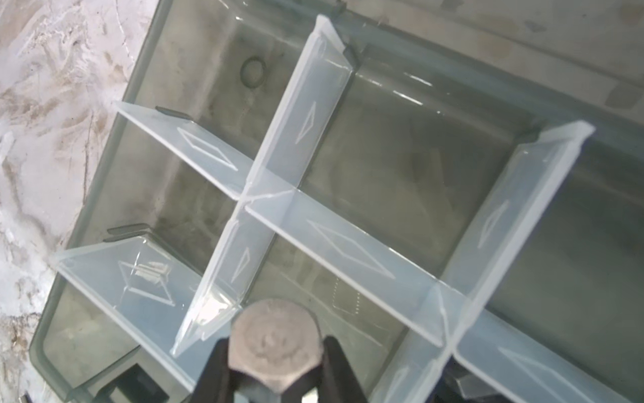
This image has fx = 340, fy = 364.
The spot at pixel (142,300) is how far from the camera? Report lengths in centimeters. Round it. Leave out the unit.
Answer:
14
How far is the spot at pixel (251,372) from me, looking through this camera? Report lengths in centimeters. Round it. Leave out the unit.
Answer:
8
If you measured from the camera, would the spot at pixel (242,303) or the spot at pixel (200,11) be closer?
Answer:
spot at pixel (200,11)
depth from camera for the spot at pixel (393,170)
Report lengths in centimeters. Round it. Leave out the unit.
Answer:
15
